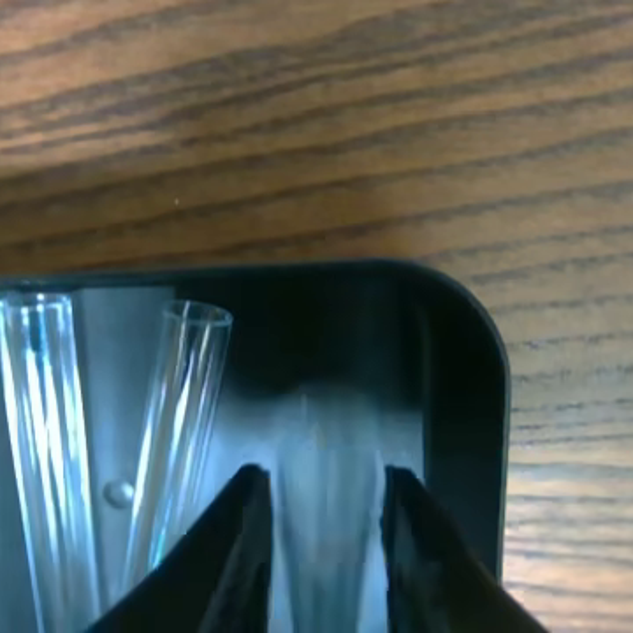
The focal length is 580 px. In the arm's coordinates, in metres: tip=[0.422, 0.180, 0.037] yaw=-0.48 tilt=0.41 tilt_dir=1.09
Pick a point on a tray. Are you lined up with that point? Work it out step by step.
Tray: pixel (458, 405)
Going straight down, the gripper lands at: (344, 403)
Offset right in the image ~ 0.027 m
Offset up in the image ~ 0.000 m
Image right, in the arm's axes = (cos(yaw), sin(yaw)) = (cos(-0.48), sin(-0.48)) = (0.887, -0.462)
Image up, in the arm's axes = (-sin(yaw), cos(yaw)) = (0.462, 0.887)
Move = offset right * image right + offset up * image up = 0.027 * (0.887, -0.462) + 0.000 * (0.462, 0.887) = (0.024, -0.012) m
New position = tip + move = (0.422, 0.180) + (0.024, -0.012) = (0.446, 0.168) m
Distance to move = sqrt(0.024**2 + (-0.012)**2) = 0.027 m
Lined up (within 0.02 m)? 0.027 >= 0.02, so no
